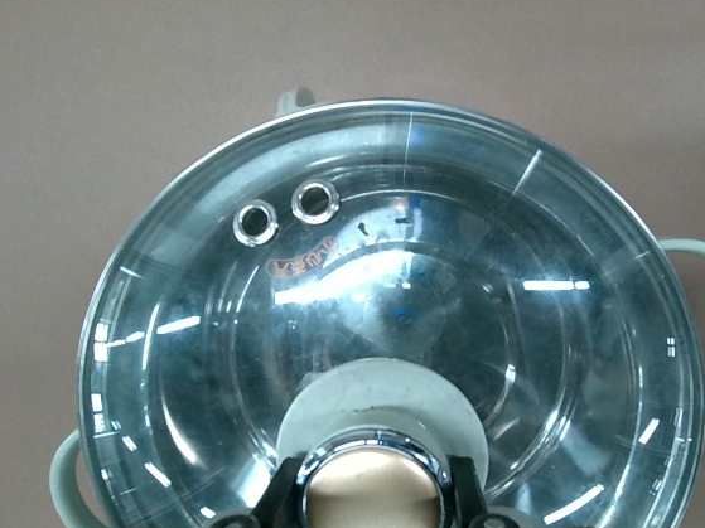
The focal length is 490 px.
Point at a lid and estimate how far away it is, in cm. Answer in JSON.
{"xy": [421, 233], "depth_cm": 19.9}
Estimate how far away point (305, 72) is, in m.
0.296
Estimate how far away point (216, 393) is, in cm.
20.8
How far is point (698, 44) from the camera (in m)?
0.289
